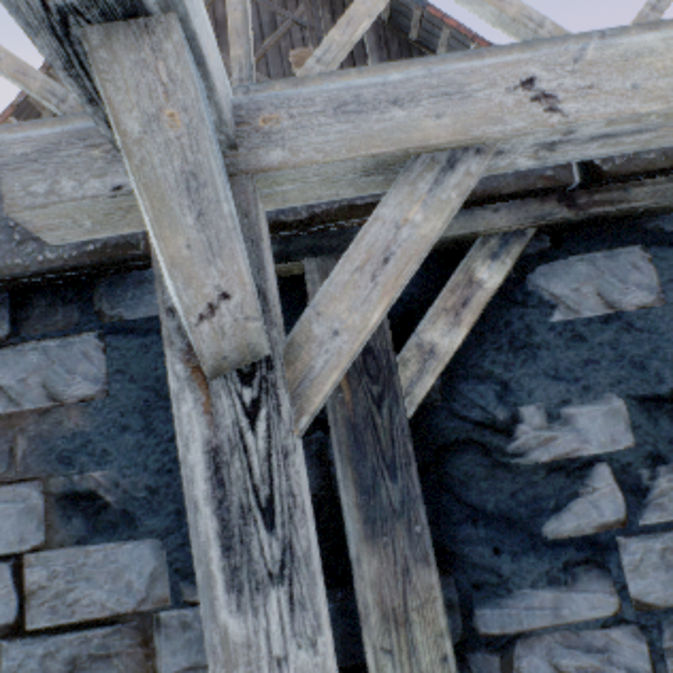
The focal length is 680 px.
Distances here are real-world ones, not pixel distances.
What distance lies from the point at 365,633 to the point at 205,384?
991 millimetres

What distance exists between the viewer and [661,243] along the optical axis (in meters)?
2.50

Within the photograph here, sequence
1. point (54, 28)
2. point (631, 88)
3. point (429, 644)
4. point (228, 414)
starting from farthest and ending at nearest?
1. point (429, 644)
2. point (631, 88)
3. point (228, 414)
4. point (54, 28)

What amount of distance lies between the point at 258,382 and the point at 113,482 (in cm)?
104

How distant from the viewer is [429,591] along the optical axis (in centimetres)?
203

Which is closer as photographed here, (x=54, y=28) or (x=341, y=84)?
(x=54, y=28)

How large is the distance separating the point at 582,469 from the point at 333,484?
83 cm

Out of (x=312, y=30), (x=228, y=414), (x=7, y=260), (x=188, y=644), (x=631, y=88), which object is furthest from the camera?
(x=312, y=30)

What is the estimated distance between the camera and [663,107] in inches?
63.9

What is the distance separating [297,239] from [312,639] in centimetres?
141

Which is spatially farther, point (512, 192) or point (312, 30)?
point (312, 30)

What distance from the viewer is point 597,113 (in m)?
1.62

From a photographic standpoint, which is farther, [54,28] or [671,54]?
[671,54]

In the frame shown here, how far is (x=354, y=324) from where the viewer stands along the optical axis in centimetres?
159

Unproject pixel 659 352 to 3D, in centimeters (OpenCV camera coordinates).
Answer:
(113, 6, 237)

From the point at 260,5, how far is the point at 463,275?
305 inches

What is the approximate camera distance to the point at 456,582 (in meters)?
2.15

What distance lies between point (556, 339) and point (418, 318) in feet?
1.61

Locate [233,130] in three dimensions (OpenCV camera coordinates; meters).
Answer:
(-0.23, -0.47, 1.57)

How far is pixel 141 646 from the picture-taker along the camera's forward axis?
6.99 ft

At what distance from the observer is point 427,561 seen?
206 centimetres

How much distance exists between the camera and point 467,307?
2371 millimetres

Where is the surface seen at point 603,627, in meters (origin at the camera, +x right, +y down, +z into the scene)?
(0.84, 0.91, 2.10)
